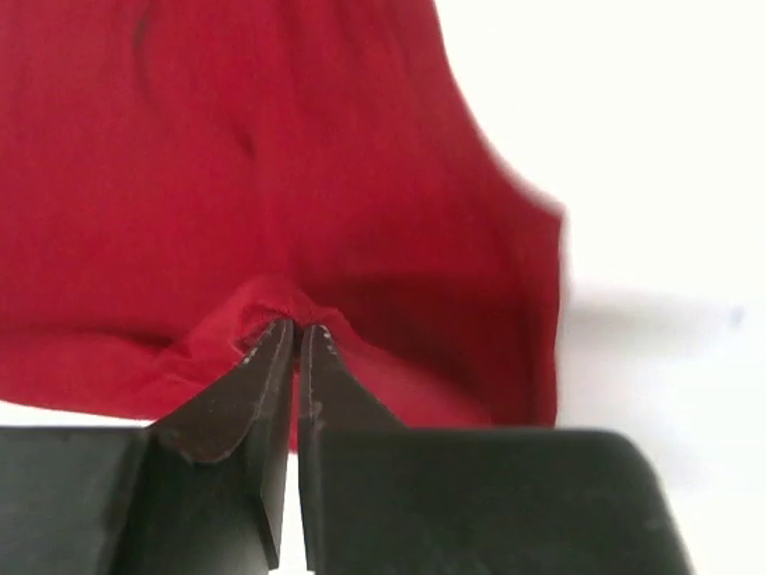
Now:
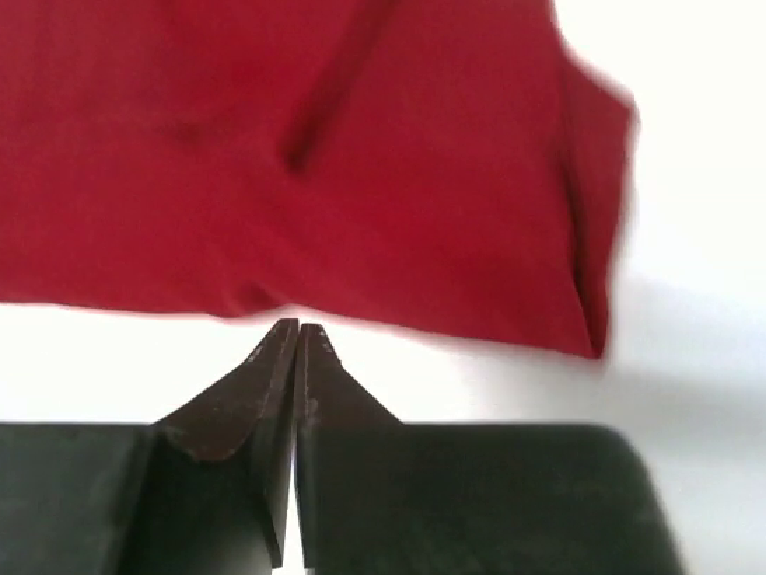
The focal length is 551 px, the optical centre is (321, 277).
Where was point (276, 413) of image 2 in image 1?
on the gripper
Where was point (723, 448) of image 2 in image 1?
hidden
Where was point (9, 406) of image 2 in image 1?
hidden
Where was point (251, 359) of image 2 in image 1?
on the gripper
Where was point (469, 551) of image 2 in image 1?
on the gripper
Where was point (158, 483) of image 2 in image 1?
on the gripper
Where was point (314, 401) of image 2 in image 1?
on the gripper
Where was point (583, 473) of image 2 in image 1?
on the gripper
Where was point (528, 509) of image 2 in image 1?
on the gripper
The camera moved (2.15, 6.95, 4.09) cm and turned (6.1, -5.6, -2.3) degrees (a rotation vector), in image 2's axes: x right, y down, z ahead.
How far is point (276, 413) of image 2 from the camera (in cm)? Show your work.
Same point in image 1: it moves with the camera, so can't triangulate
Depth ≈ 8.7 cm
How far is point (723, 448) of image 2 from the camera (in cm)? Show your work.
Same point in image 1: hidden, so can't triangulate
Depth ≈ 18.9 cm
